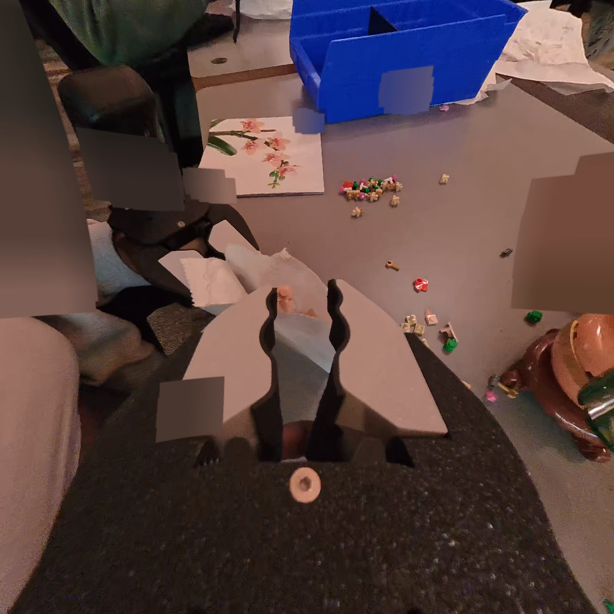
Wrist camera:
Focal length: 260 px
- Estimate how far from the lens pixel (509, 160) is. A rough figure will do. Tell me briefly.
- Roughly 0.36 metres from the viewpoint.
- I'd like the distance from the camera to pixel (162, 5). A rough figure will do. Tell me briefly.
- Maybe 0.52 metres.
- In this picture, how far from the camera is pixel (599, 511)? A rough figure will do. Tell me briefly.
- The camera is 0.16 metres from pixel (599, 511).
- camera distance: pixel (314, 374) less than pixel (496, 168)? Write 1 for yes and 0 for no.
- 1
- How much more distant from the viewpoint is pixel (407, 175) than pixel (74, 571)? A rough figure will do. Tell me briefly.
- 0.31 metres more distance.
- How far is pixel (162, 5) located from pixel (314, 374)? A rough figure will do. Tell me briefly.
- My estimate is 0.79 metres.
